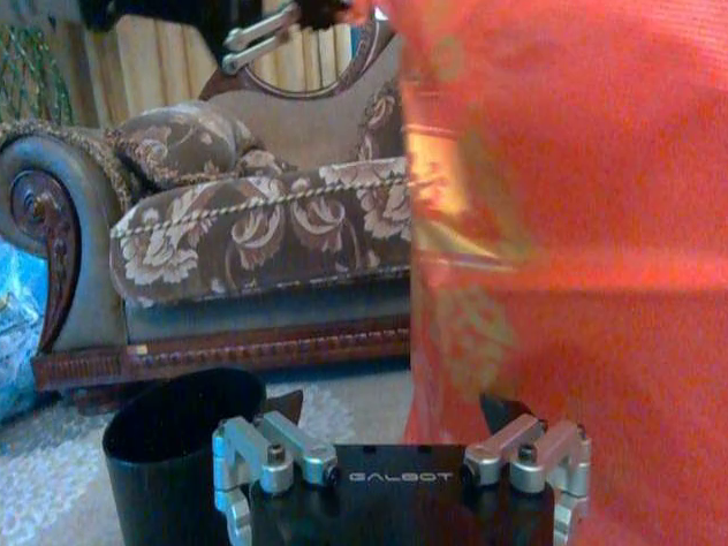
Judging from the image, how far is point (x=161, y=81) from point (x=43, y=383)? Report lengths in meters. Digits only.
=> 1.76
Looking at this photo, what's the depth of point (x=319, y=136)? Report lengths in meters. Digits only.
=> 1.73
Estimate the real-world distance between point (x=244, y=122) and point (x=123, y=83). Report lengths in meters. Digits only.
=> 1.15
Please report the distance between the lens and point (x=43, y=383). Report lengths in meters. Digits only.
=> 1.04
How far is point (x=336, y=391) from me, looking through this camera? Report lengths in meters. Digits only.
=> 1.10
In terms of distance to the camera, which is greater: point (x=244, y=122) or point (x=161, y=81)?
=> point (x=161, y=81)
